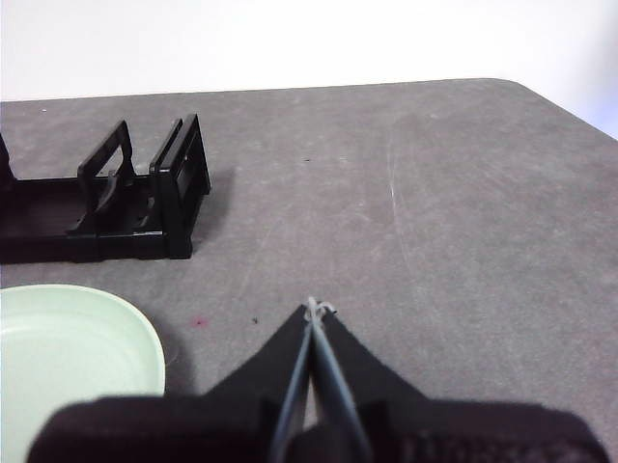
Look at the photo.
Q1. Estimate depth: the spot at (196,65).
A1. 26.8 in

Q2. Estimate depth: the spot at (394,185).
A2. 17.2 in

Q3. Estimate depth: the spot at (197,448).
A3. 2.1 in

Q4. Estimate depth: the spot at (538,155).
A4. 19.0 in

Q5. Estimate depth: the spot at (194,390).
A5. 9.6 in

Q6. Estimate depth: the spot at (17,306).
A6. 11.2 in

